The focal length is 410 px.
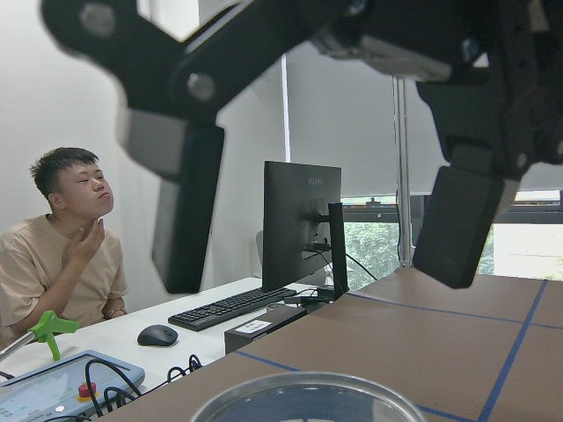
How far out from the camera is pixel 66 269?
1.316 meters

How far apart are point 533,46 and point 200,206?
0.099 m

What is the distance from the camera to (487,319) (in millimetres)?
813

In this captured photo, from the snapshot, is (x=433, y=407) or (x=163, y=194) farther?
(x=433, y=407)

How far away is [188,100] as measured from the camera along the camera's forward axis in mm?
83

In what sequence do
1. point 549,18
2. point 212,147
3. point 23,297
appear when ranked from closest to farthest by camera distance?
point 212,147 → point 549,18 → point 23,297

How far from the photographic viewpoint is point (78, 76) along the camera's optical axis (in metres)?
2.388

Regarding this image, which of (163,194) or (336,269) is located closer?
(163,194)

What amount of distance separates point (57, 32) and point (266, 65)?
0.039m

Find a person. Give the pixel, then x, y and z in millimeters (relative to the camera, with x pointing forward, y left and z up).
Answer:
(61, 255), at (1344, 726, -141)

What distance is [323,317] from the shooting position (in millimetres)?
867

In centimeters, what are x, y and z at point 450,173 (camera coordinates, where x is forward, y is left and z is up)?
(13.7, -5.7, 1.3)

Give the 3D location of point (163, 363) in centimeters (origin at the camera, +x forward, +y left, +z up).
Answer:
(91.6, 26.6, -33.9)

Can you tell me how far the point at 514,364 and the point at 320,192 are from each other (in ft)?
2.347

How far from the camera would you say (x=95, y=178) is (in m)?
1.314

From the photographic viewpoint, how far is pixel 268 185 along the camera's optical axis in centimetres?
95.1

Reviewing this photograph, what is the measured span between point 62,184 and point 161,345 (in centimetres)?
61.9

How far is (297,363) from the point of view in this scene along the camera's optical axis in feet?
2.141

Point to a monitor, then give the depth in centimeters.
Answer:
(303,221), 111.9 centimeters
